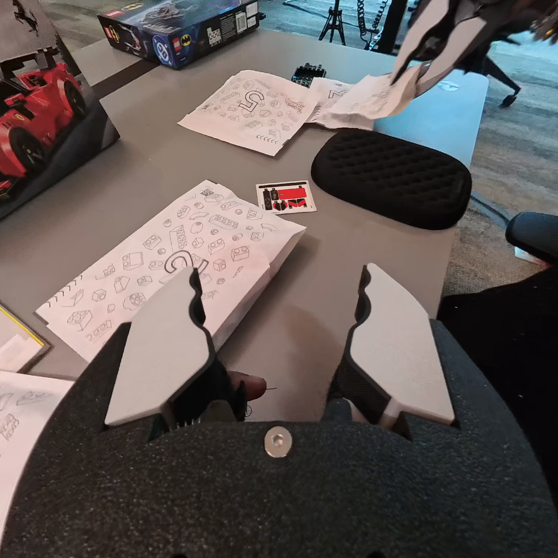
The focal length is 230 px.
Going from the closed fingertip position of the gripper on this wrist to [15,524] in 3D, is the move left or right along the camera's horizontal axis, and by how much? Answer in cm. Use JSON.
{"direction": "left", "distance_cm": 4.8}

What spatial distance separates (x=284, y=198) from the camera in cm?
28.1

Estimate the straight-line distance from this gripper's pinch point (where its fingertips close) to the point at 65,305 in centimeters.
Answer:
18.3

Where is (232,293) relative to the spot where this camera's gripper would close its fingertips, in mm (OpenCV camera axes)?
(-37, 20, 44)

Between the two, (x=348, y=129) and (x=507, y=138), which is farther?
(x=507, y=138)

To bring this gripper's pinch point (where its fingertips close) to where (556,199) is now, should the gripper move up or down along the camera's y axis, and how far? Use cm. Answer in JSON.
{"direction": "up", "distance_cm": 42.2}

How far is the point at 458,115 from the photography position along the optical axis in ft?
1.220

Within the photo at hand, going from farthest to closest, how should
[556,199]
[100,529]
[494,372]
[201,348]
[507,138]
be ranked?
[507,138], [556,199], [494,372], [201,348], [100,529]

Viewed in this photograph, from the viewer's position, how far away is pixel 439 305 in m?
0.219

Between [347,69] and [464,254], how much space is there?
3.349 ft

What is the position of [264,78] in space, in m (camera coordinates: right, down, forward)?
(-0.023, -0.309, 0.361)

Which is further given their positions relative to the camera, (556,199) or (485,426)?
(556,199)

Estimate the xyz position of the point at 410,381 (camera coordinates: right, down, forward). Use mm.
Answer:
(37, 29, 65)

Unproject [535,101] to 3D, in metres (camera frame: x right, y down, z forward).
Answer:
(1.880, -1.298, 1.716)

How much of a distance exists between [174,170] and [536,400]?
42.0 cm

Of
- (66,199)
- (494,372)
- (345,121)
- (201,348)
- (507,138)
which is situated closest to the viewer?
(201,348)

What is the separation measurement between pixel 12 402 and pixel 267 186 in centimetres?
29.0

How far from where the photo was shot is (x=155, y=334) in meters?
0.082

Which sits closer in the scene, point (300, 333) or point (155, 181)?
point (300, 333)

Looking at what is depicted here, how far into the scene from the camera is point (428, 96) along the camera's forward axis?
39.9cm

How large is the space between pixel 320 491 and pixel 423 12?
48.3 centimetres

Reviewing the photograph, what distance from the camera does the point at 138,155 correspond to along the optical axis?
31.7 cm

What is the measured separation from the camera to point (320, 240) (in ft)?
0.825

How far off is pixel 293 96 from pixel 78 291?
374 millimetres

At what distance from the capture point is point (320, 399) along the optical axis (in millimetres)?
179

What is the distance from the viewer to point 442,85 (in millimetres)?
417

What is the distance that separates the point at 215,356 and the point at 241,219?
180mm
